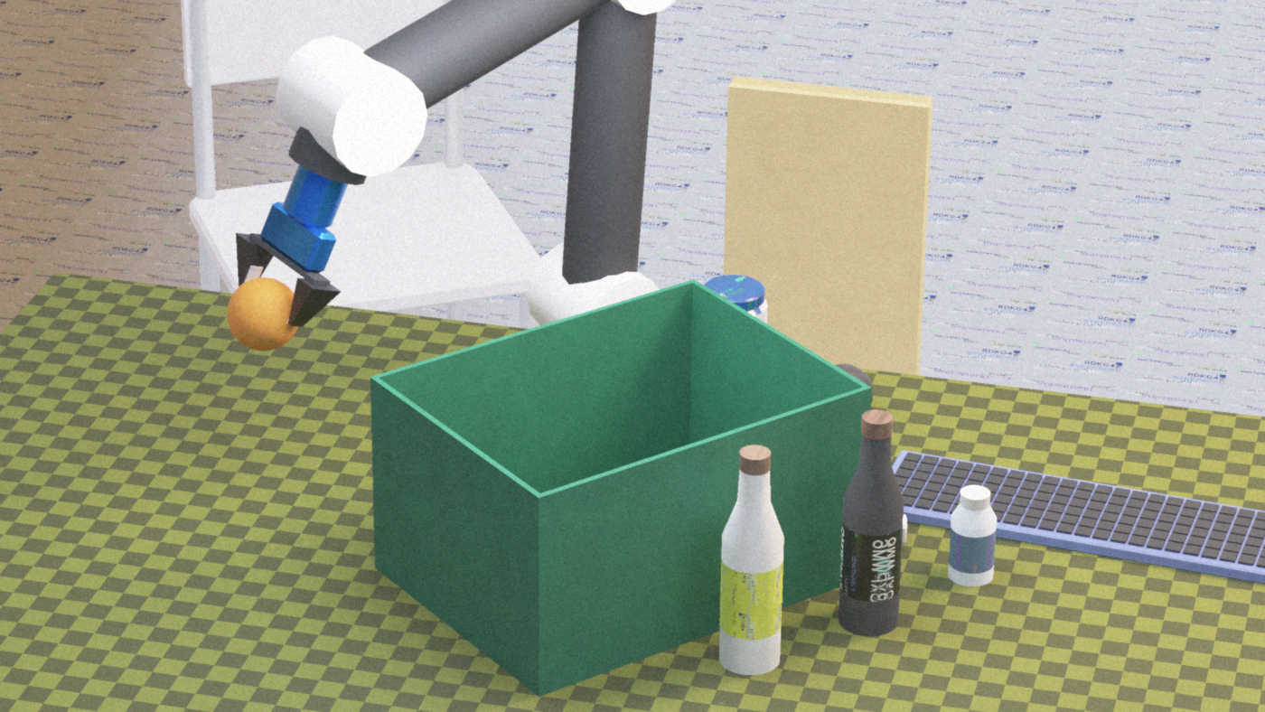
Point (707, 411) sits 4.01m from the camera.
The keyboard seen at (1091, 516) sits 3.95m from the camera.
The bottle seen at (972, 538) sits 3.83m from the camera.
Point (1119, 389) sits 6.04m from the camera.
Point (299, 434) sits 4.13m from the camera.
